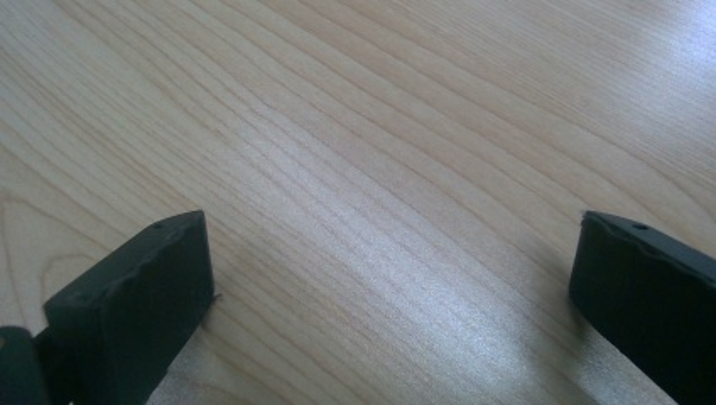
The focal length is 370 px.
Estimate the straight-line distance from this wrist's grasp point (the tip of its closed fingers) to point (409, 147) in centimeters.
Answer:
2.5

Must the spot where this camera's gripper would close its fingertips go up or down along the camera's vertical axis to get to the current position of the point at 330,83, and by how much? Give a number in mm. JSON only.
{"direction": "up", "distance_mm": 48}

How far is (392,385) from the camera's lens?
0.088m

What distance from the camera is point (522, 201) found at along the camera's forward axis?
0.354 feet

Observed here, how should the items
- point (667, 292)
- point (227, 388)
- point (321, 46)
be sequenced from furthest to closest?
point (321, 46)
point (227, 388)
point (667, 292)

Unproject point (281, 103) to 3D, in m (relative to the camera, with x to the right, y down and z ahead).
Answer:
(-0.026, -0.033, 0.124)

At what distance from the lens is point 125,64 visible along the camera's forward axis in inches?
5.23

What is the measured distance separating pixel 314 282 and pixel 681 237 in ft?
0.340

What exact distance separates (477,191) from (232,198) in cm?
7.3

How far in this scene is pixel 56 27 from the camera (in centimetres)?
14.1

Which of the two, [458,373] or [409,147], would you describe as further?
[409,147]

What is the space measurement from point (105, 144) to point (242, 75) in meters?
0.050

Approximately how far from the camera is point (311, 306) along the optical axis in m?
0.096

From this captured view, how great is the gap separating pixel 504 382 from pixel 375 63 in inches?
4.23

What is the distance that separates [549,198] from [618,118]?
1.66 inches

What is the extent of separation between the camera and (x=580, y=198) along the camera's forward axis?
10.8 centimetres

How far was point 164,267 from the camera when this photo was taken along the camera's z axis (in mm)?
67

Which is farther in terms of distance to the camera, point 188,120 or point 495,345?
point 188,120

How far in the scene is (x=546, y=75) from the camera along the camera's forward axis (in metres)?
0.130

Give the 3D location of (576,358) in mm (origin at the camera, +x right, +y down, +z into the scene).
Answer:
(54, 39, 90)

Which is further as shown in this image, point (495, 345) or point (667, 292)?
point (495, 345)

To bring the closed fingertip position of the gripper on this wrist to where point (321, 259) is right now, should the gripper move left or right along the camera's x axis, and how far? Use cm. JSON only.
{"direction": "left", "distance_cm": 1.9}

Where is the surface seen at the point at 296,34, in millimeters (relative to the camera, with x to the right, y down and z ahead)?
(-23, -64, 139)

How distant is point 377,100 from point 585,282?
0.081 m

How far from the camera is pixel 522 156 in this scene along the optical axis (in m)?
0.115

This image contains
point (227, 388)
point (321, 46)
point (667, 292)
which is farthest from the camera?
point (321, 46)

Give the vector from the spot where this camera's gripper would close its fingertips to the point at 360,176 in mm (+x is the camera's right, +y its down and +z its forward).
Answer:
(-8, -14, -1)
